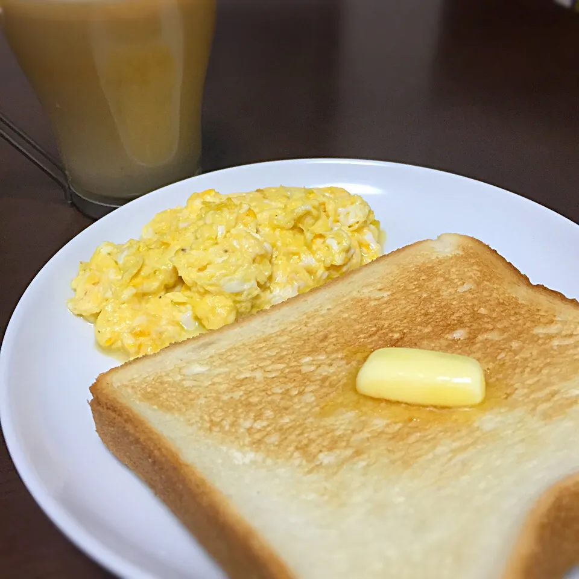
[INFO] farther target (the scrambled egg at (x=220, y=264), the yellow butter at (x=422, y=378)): the scrambled egg
